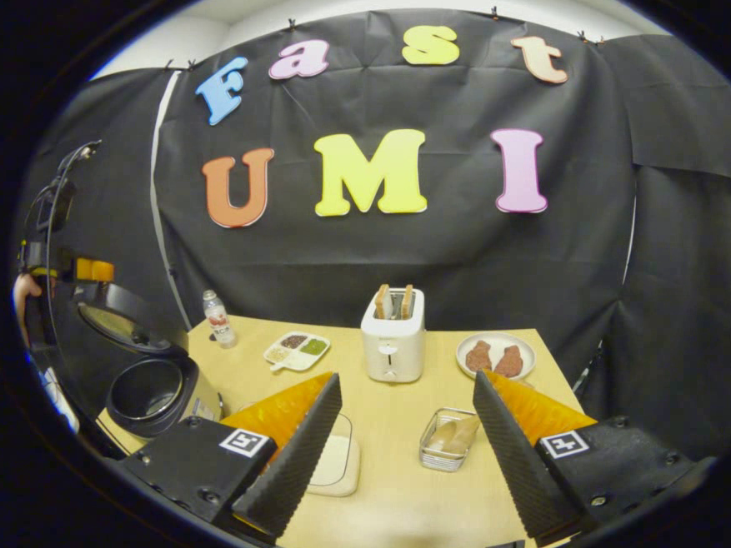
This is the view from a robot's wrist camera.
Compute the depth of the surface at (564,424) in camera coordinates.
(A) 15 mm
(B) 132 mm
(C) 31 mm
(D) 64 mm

D

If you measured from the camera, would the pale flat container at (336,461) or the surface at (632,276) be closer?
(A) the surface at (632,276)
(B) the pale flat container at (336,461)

B

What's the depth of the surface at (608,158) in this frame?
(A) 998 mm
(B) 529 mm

B

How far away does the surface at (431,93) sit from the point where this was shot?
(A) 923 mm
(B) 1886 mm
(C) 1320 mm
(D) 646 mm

D

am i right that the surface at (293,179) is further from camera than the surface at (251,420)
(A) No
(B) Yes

B

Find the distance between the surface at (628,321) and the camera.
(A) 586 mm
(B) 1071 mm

A

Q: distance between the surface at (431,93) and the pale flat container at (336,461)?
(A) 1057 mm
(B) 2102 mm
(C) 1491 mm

A

